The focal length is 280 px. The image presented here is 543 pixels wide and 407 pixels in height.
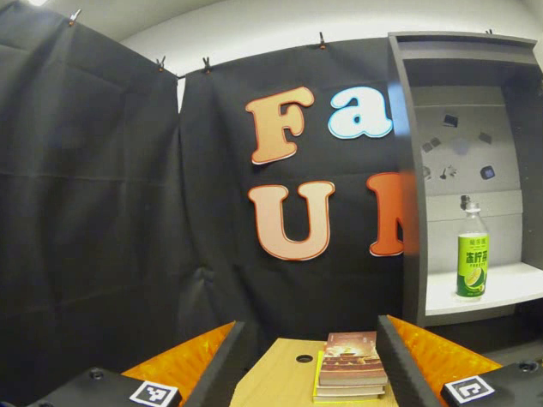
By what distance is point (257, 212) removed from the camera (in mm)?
1067

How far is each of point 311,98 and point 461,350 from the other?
42.60 inches

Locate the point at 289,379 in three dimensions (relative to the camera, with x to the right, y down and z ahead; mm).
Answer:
(35, 625, 696)

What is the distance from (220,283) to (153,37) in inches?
92.25

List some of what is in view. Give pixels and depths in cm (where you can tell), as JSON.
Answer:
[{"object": "open grey cabinet", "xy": [407, 179]}, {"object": "green-labelled bottle", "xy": [473, 258], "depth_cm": 40.7}]

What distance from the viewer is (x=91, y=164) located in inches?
28.74

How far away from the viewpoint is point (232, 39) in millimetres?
1600

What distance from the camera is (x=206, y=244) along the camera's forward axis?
110.4cm

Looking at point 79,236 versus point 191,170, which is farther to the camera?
point 191,170

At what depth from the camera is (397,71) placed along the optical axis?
44.6 centimetres

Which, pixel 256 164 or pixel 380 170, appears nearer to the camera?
pixel 380 170

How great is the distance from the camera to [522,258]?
536 millimetres

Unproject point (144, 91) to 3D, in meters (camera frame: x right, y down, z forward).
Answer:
(-0.536, -0.512, 0.956)

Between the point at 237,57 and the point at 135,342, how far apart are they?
1.412 meters

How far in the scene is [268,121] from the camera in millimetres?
1069

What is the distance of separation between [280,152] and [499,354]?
1.049 metres

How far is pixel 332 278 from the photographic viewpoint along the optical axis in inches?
37.34

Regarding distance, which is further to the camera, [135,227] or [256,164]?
[256,164]
